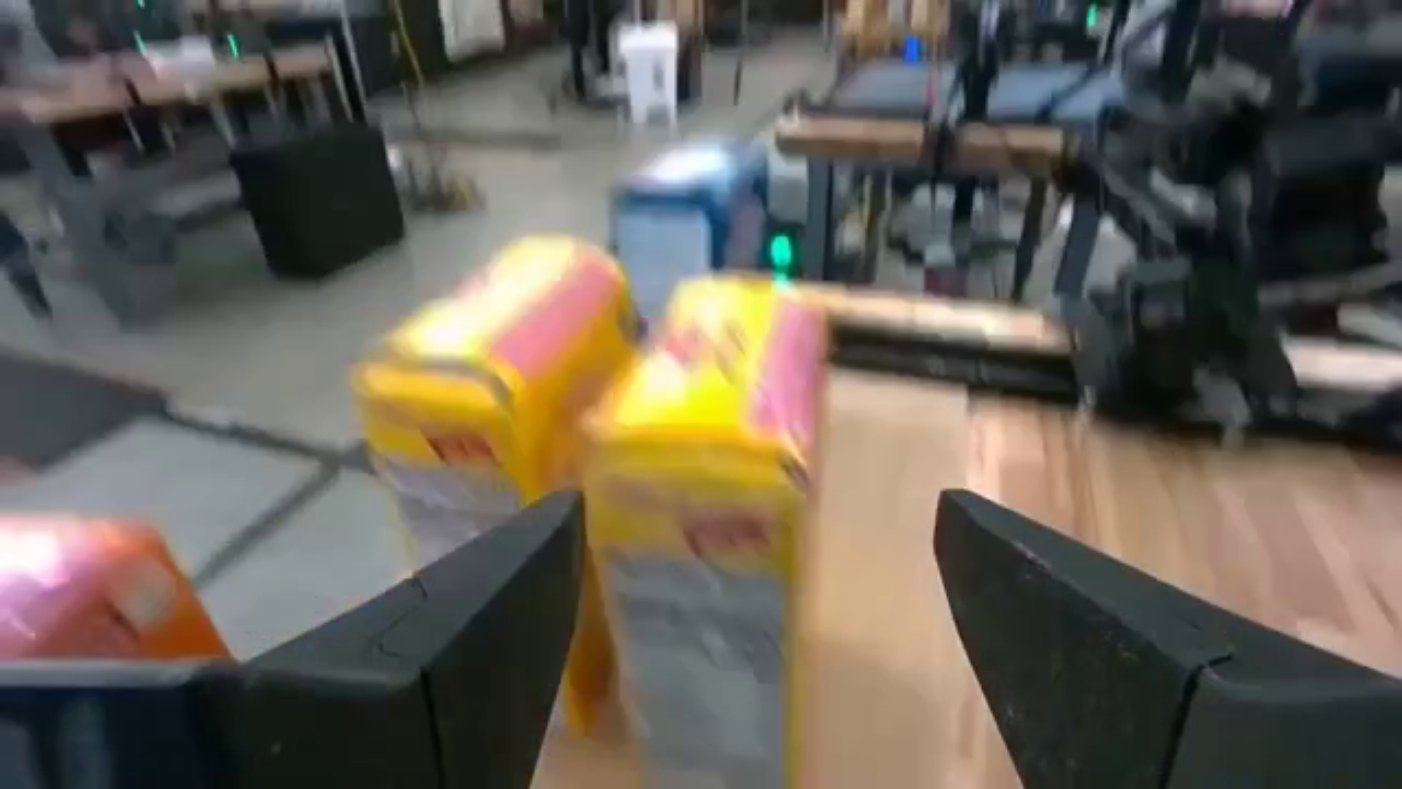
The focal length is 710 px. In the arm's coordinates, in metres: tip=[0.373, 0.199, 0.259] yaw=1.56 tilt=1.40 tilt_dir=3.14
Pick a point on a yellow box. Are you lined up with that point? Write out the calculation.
Yellow box: pixel (478, 382)
Spot straight below the gripper: below the picture
Gap right in the picture ~ -0.056 m
Gap up in the picture ~ 0.043 m
Picture right, in the arm's axes = (cos(yaw), sin(yaw)) = (cos(1.56), sin(1.56)) = (0.011, 1.000)
Picture up, in the arm's axes = (-sin(yaw), cos(yaw)) = (-1.000, 0.011)
Move = gap right * picture right + gap up * picture up = -0.056 * (0.011, 1.000) + 0.043 * (-1.000, 0.011) = (-0.044, -0.056) m
Target = tip + move = (0.373, 0.199) + (-0.044, -0.056) = (0.329, 0.143) m
Distance to move = sqrt((-0.044)**2 + (-0.056)**2) = 0.071 m
Lined up (within 0.02 m)? 0.071 >= 0.02, so no
